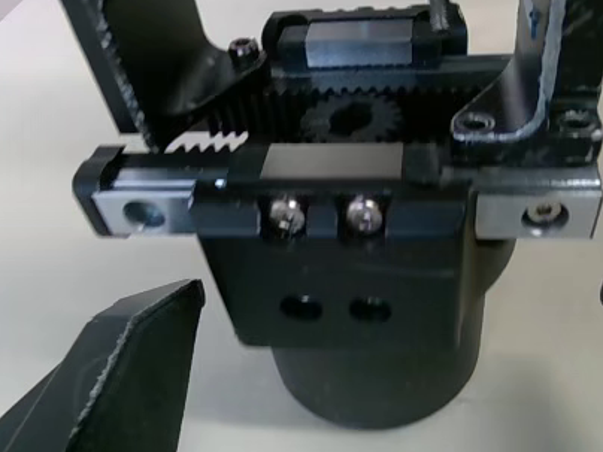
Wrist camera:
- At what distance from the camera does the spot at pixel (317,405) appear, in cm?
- 11.5 cm
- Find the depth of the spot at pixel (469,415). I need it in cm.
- 11.2 cm
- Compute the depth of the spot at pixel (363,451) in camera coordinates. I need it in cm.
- 11.2 cm
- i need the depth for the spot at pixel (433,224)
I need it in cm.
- 7.1 cm
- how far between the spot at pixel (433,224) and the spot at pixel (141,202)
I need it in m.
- 0.043 m
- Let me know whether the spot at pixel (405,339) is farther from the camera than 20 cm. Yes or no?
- No
